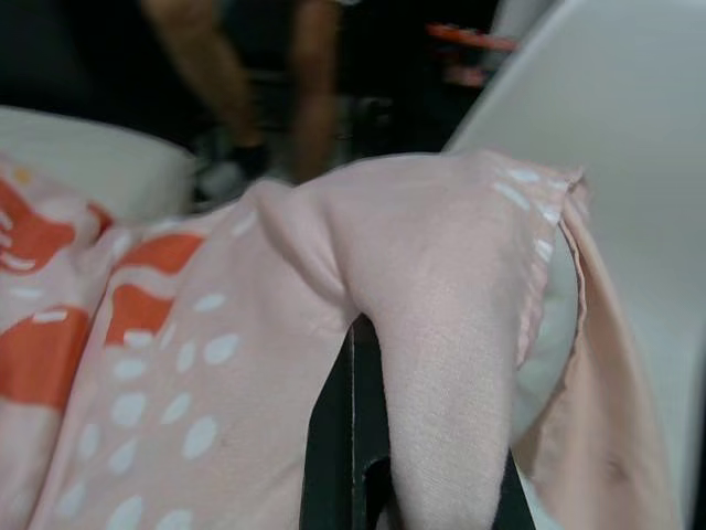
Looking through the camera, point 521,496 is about 59 millimetres away.
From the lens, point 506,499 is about 59 millimetres away.
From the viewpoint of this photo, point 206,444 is 116 millimetres away.
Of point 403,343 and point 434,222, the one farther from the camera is point 434,222.
